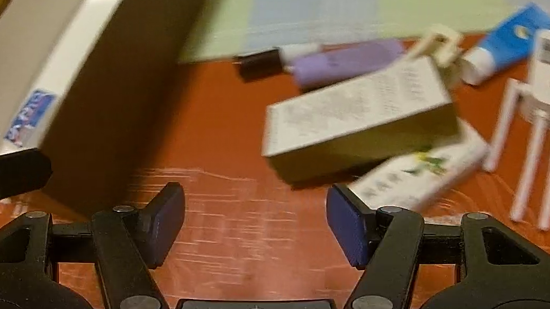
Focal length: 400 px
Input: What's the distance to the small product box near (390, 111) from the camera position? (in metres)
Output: around 0.264 metres
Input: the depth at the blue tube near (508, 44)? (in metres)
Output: around 0.318 metres
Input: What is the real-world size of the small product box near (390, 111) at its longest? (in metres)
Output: around 0.141 metres
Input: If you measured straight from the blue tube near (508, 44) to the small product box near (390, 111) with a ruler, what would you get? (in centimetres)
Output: around 16.6 centimetres
